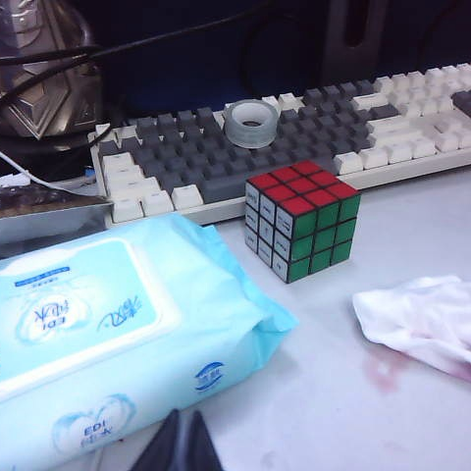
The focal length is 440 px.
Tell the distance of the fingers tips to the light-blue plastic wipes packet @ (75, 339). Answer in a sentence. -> The light-blue plastic wipes packet @ (75, 339) lies roughly 125 millimeters from the fingertips.
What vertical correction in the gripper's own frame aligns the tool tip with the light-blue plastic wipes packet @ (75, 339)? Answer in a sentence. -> The TCP, moving up or down in the tool frame to center on the light-blue plastic wipes packet @ (75, 339), needs to go 60 millimeters down.
